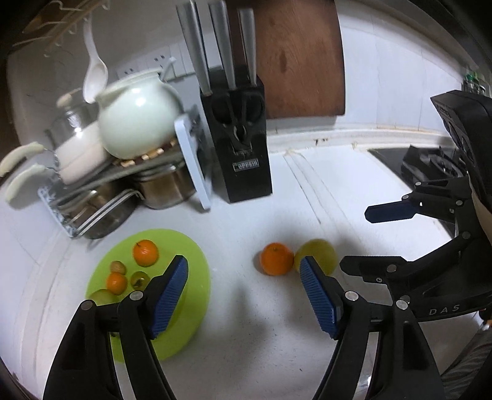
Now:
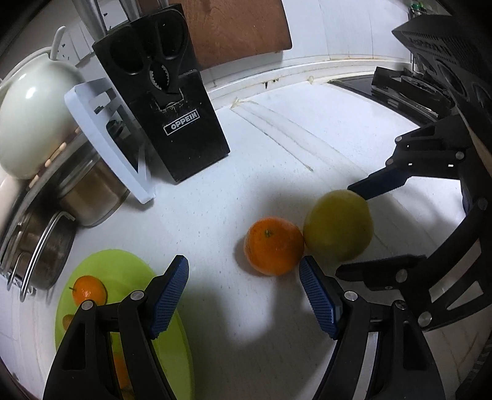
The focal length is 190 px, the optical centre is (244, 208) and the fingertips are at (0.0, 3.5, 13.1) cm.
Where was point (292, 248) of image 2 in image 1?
[286, 262]
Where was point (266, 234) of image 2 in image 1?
[273, 250]
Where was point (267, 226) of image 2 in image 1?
[276, 246]
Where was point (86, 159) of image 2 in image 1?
[171, 164]
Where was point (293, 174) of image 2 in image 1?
[306, 222]
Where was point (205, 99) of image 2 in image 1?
[265, 153]
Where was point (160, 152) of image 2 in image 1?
[226, 180]
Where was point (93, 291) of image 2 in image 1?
[151, 250]
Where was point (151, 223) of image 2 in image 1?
[203, 223]
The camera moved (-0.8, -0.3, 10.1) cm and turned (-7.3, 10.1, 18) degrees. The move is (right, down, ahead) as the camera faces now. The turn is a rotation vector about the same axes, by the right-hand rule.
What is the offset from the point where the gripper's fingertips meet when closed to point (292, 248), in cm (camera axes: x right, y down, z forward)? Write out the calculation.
Match in image 1: (286, 262)
Lens distortion: too large to triangulate
Estimated depth ≈ 11.6 cm
Right of the camera ≈ 3.1 cm
Down from the camera ≈ 2.5 cm
Offset = (right, down, depth) - fingertips = (3.1, 2.5, 11.6) - (0.0, 3.5, 13.1) = (3.1, -1.0, -1.5) cm
Between the fingers? maybe
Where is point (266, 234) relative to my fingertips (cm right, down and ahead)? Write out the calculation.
Match in image 1: (273, 250)
Lens distortion: too large to triangulate
Estimated depth ≈ 11.9 cm
Right of the camera = (x - centre x) × depth / focal length = (266 - 244) × 11.9 / 190 = 1.4 cm
Down from the camera = (y - centre y) × depth / focal length = (234 - 208) × 11.9 / 190 = 1.6 cm
Offset = (right, down, depth) - fingertips = (1.4, 1.6, 11.9) - (0.0, 3.5, 13.1) = (1.4, -1.9, -1.2) cm
Between the fingers? no
